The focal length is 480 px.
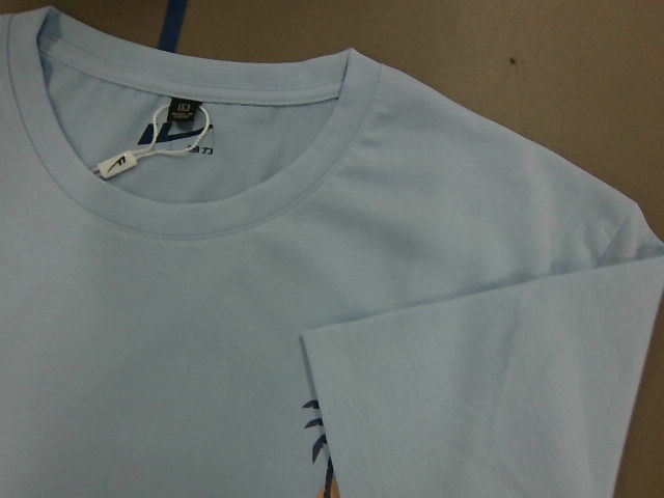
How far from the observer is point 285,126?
252 mm

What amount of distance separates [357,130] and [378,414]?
0.144 metres

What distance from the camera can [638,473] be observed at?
23.4 centimetres

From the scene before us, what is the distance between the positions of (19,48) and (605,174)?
0.318 m

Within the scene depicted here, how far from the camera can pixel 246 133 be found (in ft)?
0.822

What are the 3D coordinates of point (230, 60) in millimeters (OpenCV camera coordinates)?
(-55, -100, 257)

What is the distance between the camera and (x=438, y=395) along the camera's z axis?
0.234 m

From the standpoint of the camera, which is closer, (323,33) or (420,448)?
(420,448)

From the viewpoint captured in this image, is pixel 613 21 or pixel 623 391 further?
pixel 613 21

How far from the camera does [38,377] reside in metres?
0.228

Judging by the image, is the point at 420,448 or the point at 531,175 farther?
the point at 531,175

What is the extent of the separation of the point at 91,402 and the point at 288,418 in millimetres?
94

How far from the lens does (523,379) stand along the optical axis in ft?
0.780

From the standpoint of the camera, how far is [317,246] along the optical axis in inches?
9.59

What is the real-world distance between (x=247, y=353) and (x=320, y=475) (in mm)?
67

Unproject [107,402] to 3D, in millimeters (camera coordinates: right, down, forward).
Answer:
(-107, 73, 228)

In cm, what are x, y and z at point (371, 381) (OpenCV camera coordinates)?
(1.9, 6.5, 23.4)

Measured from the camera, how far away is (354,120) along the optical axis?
0.832 ft

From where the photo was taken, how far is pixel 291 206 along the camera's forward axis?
0.246 metres

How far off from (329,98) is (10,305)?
0.190 meters

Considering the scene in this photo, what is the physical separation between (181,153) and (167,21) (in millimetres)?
75
